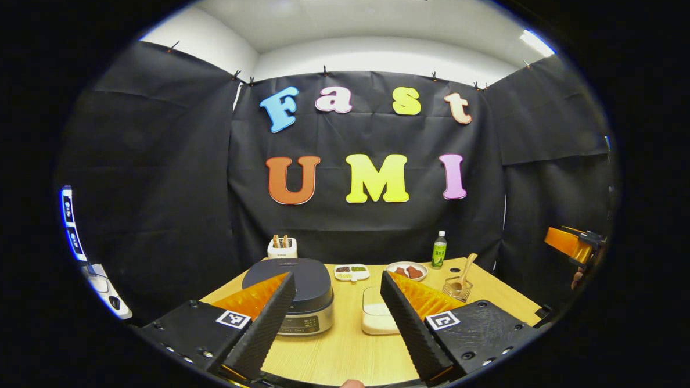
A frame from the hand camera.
How far is the spot at (385, 247) from me, looking through this camera?
=> 946 millimetres
How far is the spot at (406, 203) from me, looking through this camera?
=> 961 millimetres
How far is the spot at (275, 315) from me, looking through this camera?
=> 83 millimetres
